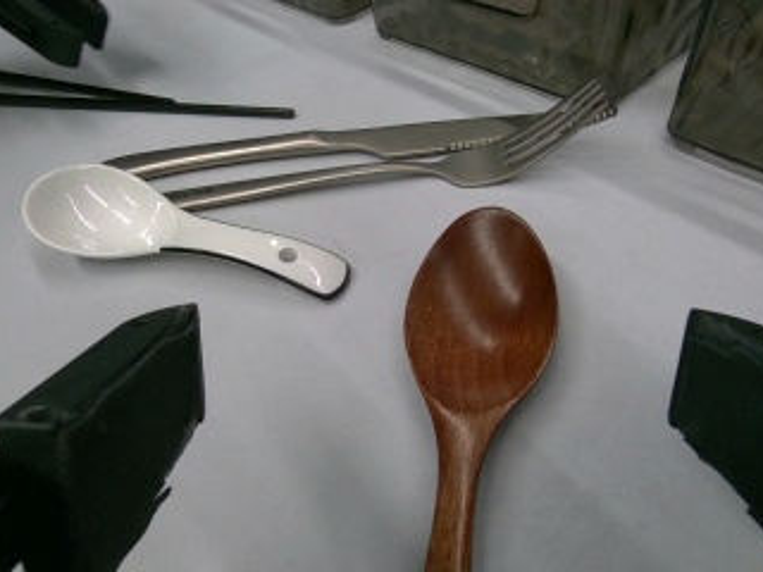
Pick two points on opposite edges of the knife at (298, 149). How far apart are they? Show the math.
True size ≈ 18.0 cm
Edges: (108, 164), (507, 133)
Size in pixels = √((507 − 108)² + (164 − 133)²) = 400 px
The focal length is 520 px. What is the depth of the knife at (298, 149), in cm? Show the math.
Distance = focal length × true size ÷ size in pixels = 520 × 18.0 ÷ 400 = 23.4 cm
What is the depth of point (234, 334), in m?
0.17
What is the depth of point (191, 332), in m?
0.08
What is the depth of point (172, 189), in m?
0.22
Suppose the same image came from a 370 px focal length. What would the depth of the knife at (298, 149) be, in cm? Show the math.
Distance = focal length × true size ÷ size in pixels = 370 × 18.0 ÷ 400 = 16.6 cm
